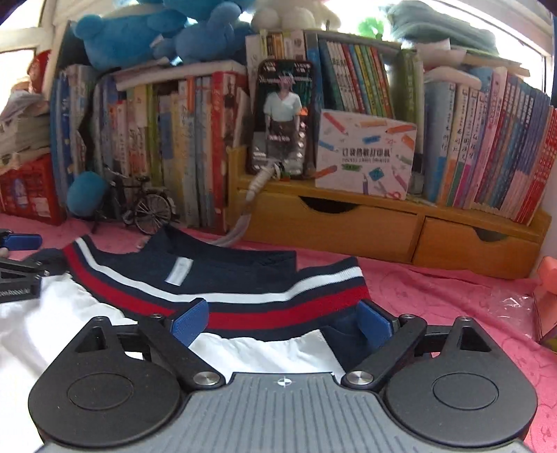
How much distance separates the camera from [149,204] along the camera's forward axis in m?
0.355

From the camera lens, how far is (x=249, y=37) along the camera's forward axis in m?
0.279

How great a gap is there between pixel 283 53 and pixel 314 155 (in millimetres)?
150

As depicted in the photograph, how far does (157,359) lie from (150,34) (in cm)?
41.6

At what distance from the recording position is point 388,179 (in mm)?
277

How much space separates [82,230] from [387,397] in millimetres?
473

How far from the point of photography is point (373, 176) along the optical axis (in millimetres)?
279

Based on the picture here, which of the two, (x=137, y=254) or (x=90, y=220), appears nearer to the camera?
(x=137, y=254)

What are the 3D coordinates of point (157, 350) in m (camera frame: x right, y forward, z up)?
(-0.037, 0.065, -0.032)

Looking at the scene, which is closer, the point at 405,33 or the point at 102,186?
the point at 405,33

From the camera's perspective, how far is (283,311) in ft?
0.650

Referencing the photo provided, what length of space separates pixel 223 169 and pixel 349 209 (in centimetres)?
16.0

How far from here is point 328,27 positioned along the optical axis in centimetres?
28.7

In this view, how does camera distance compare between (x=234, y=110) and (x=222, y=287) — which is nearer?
(x=222, y=287)

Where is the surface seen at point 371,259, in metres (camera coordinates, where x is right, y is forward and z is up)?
(0.109, 0.315, -0.024)

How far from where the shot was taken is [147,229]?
1.147ft

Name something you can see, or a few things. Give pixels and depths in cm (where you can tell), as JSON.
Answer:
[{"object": "polo shirt", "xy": [243, 344]}, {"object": "dark photo card", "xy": [282, 118], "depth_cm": 30.2}, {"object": "navy collar", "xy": [222, 299], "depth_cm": 21.2}]

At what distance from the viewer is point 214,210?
1.141 ft
